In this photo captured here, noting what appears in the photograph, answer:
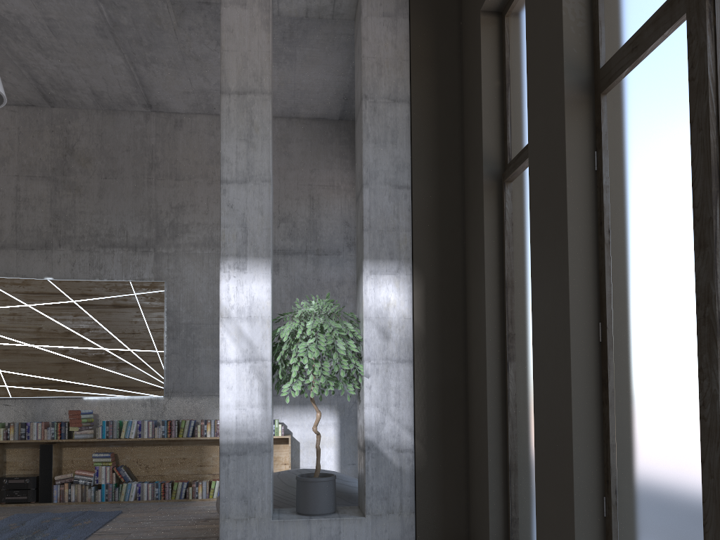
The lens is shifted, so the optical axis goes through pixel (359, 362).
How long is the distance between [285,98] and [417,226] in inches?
153

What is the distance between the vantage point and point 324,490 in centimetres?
501

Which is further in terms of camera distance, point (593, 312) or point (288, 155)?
point (288, 155)

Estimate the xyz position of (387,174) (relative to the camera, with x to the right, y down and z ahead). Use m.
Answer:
(0.23, -1.56, 5.08)

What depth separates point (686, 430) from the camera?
2.60 metres

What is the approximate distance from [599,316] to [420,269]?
6.71 ft

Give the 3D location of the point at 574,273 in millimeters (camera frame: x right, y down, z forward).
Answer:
(1127, -469, 3245)

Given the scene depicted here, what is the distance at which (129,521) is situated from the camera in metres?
6.59

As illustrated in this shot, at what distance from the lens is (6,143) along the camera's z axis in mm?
8006

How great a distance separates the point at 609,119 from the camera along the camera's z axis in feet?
10.6

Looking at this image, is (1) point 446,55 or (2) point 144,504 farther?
(2) point 144,504

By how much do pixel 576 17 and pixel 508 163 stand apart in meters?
1.33

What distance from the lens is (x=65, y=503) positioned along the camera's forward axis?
760cm

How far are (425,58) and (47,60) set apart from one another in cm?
453

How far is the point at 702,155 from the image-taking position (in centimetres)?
240

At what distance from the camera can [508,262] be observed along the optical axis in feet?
15.0

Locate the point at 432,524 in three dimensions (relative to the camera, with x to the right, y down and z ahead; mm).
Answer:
(583, 1305, 4987)

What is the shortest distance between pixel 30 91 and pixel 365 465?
6.48m

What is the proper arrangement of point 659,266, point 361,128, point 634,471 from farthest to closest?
point 361,128, point 634,471, point 659,266

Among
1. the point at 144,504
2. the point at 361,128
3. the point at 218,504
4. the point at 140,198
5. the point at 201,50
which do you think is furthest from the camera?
the point at 140,198

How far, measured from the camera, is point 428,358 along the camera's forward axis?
16.6ft

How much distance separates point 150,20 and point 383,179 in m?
3.23

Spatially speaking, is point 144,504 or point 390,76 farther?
point 144,504
